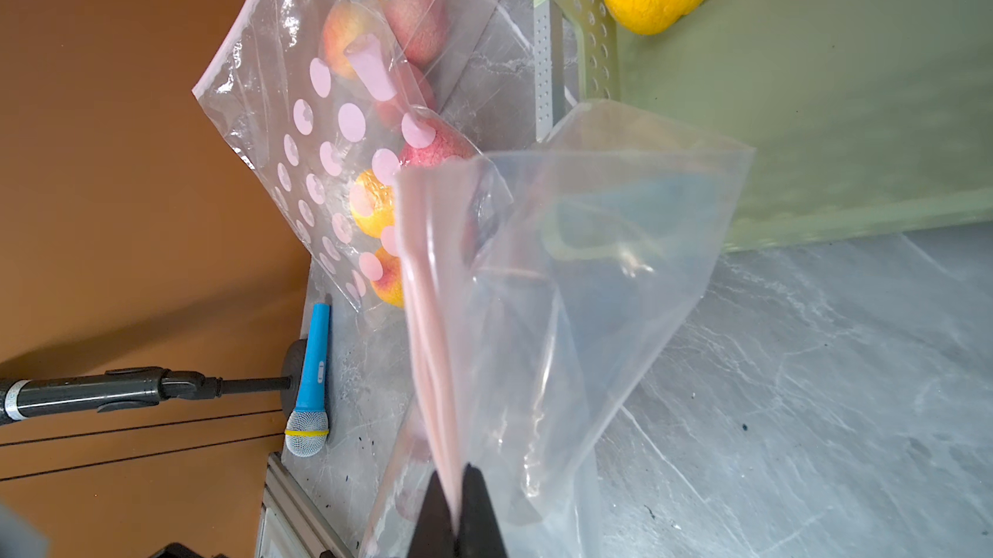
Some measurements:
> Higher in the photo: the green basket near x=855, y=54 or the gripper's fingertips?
the green basket near x=855, y=54
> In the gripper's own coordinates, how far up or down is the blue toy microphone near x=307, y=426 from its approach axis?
291 mm down
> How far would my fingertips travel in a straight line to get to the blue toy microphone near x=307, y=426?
448 mm
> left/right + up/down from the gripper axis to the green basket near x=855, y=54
188 mm right; 88 mm up
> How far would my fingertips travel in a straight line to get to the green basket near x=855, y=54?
255 mm
